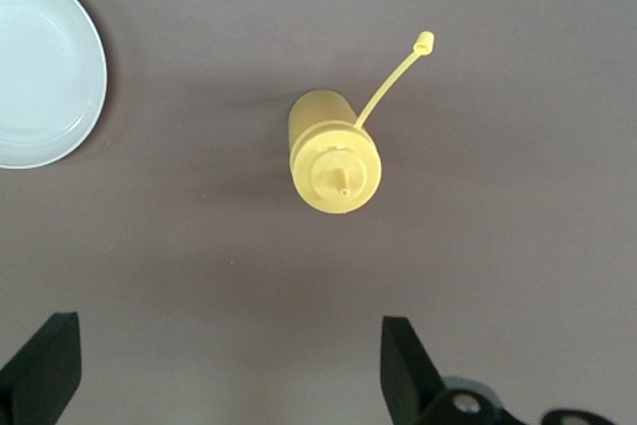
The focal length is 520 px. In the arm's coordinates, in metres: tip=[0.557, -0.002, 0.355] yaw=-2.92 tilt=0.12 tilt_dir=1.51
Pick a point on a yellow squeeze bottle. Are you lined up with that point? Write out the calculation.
Yellow squeeze bottle: pixel (335, 160)
Where the gripper would land: (266, 117)
Gap right in the image ≈ 0.051 m
Gap up in the image ≈ 0.001 m
Image right, in the arm's axes = (cos(yaw), sin(yaw)) = (cos(-2.92), sin(-2.92)) = (-0.976, -0.220)
Image up, in the arm's axes = (-sin(yaw), cos(yaw)) = (0.220, -0.976)
Move = gap right × image right + gap up × image up = 0.051 × (-0.976, -0.220) + 0.001 × (0.220, -0.976) = (-0.050, -0.012) m
Goal = tip + move = (0.557, -0.002) + (-0.050, -0.012) = (0.507, -0.014) m
Length of the move = √((-0.050)² + (-0.012)²) = 0.051 m
Lined up (within 0.02 m)? 0.051 ≥ 0.02, so no
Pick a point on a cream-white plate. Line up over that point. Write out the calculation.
Cream-white plate: pixel (4, 63)
Where the gripper would land: (266, 117)
Gap right in the image ≈ -0.257 m
Gap up in the image ≈ 0.058 m
Image right, in the arm's axes = (cos(yaw), sin(yaw)) = (cos(-2.92), sin(-2.92)) = (-0.976, -0.220)
Image up, in the arm's axes = (-sin(yaw), cos(yaw)) = (0.220, -0.976)
Move = gap right × image right + gap up × image up = -0.257 × (-0.976, -0.220) + 0.058 × (0.220, -0.976) = (0.264, 0.000) m
Goal = tip + move = (0.557, -0.002) + (0.264, 0.000) = (0.821, -0.002) m
Length of the move = √(0.264² + 0.000²) = 0.264 m
Lined up before the move (within 0.02 m)? 0.264 ≥ 0.02, so no
